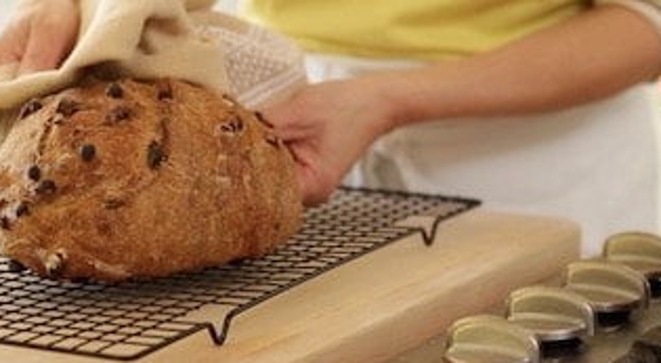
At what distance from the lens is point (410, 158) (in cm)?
132

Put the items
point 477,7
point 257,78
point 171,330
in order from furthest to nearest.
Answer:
point 477,7 > point 257,78 > point 171,330

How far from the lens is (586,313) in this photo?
86 centimetres

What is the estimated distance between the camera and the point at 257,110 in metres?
1.07

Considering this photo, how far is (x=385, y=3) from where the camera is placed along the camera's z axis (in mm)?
1280

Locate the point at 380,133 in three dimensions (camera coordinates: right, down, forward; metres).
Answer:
(0.03, -0.03, 1.17)

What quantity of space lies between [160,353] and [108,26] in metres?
0.22

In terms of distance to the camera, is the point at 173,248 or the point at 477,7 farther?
the point at 477,7

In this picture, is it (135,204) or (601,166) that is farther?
(601,166)

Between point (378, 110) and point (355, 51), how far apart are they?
0.16m

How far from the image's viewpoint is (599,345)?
0.87 m

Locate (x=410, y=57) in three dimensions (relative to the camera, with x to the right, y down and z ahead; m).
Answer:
(0.06, -0.09, 1.29)

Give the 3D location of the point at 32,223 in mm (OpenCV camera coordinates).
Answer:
(-157, 22, 902)

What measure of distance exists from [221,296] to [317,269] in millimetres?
63

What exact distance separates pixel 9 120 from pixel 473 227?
1.01 ft

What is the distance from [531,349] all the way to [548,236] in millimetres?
302

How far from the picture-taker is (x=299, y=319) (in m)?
0.89

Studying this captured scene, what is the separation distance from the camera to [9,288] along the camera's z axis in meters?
0.94

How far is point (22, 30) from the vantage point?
1093mm

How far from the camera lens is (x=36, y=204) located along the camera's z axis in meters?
0.90

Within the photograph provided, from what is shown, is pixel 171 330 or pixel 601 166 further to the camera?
pixel 601 166

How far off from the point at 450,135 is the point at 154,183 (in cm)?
45

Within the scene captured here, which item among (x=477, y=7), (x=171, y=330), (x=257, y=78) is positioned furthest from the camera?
(x=477, y=7)
